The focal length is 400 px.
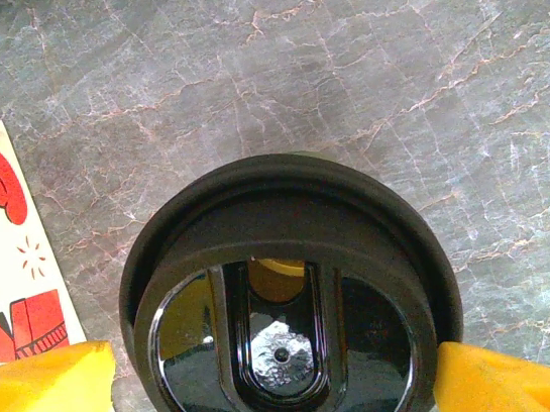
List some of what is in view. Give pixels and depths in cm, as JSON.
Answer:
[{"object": "lid", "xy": [280, 357], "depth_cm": 9.8}]

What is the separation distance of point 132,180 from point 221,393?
142 millimetres

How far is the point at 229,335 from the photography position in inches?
3.68

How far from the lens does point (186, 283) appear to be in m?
0.088

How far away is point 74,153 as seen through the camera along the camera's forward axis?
0.210 metres

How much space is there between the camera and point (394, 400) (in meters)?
0.095

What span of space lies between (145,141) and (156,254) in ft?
0.394

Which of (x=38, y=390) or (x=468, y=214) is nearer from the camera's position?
(x=38, y=390)

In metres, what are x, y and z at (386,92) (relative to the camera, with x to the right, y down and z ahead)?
(0.052, -0.053, 0.186)

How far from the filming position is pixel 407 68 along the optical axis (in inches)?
7.18

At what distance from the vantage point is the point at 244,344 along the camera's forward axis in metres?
0.098

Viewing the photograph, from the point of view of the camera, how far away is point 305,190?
0.092 metres

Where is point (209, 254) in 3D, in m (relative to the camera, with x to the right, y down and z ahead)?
(-0.014, 0.010, 0.083)

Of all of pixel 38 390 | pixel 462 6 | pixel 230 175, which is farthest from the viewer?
pixel 462 6

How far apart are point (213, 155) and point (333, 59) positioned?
2.94 inches

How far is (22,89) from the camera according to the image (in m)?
0.203

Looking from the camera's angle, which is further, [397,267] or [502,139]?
[502,139]

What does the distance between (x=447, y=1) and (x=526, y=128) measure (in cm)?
6.9
